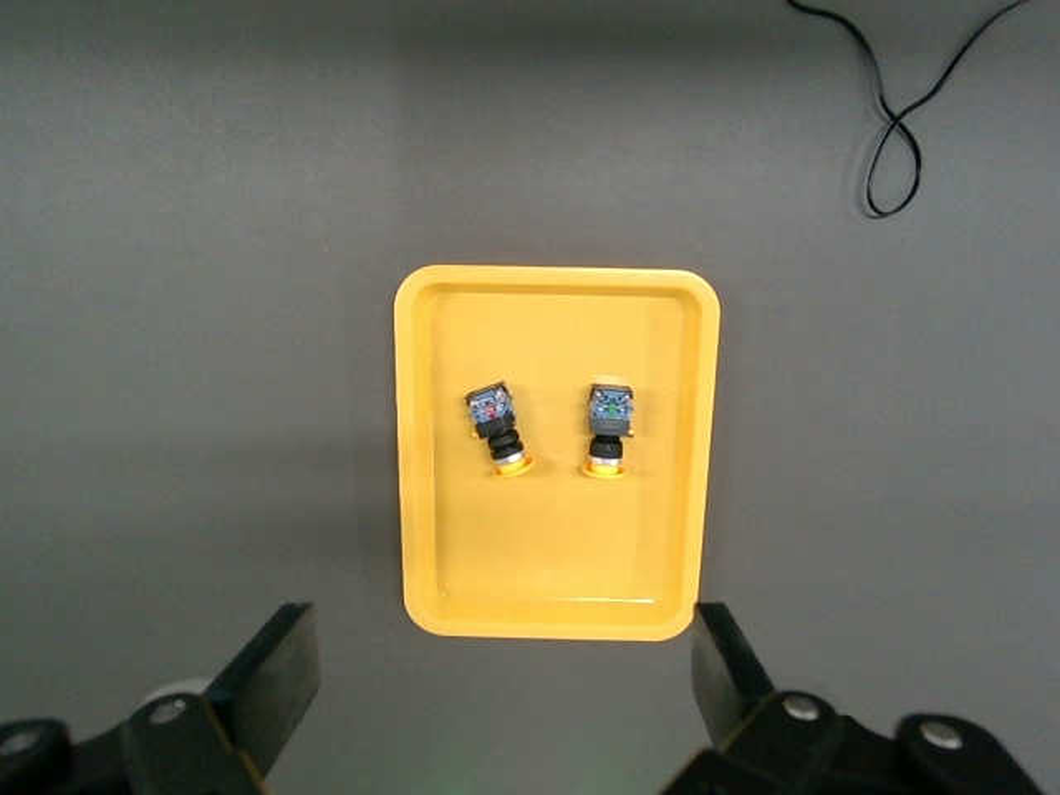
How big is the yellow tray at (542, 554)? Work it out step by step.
True size: about 33.0 cm
Edges: (549, 636), (558, 268)
Size in the image = sqrt((558 - 549)^2 + (636 - 268)^2) = 368 px
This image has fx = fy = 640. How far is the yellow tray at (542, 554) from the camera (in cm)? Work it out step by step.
Depth = focal length * true size / size in the image = 640 * 33.0 / 368 = 57.4 cm
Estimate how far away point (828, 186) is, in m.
0.517
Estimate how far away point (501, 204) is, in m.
0.528
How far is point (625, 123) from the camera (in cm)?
51.1
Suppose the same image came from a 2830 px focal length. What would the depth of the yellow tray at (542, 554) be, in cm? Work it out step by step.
Depth = focal length * true size / size in the image = 2830 * 33.0 / 368 = 253.8 cm
